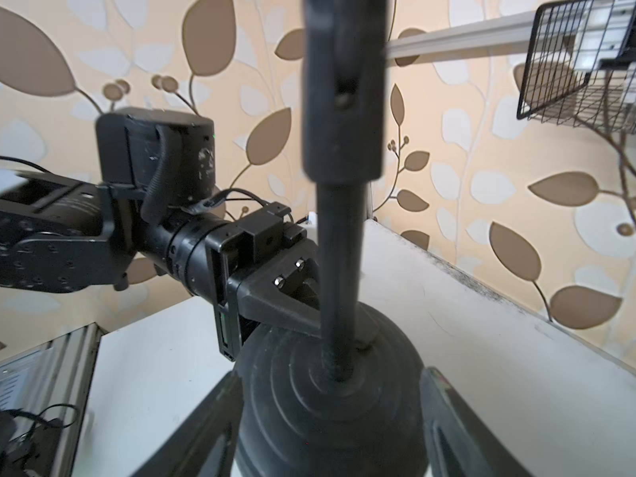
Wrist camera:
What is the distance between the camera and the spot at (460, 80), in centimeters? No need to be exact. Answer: 46 centimeters
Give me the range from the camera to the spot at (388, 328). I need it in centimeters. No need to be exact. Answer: 16 centimeters
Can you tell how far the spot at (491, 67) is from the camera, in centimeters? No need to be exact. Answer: 41 centimeters
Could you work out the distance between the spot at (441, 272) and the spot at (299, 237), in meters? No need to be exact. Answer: 0.47 meters
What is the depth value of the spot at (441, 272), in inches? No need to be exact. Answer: 23 inches
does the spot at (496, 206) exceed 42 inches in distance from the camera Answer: no
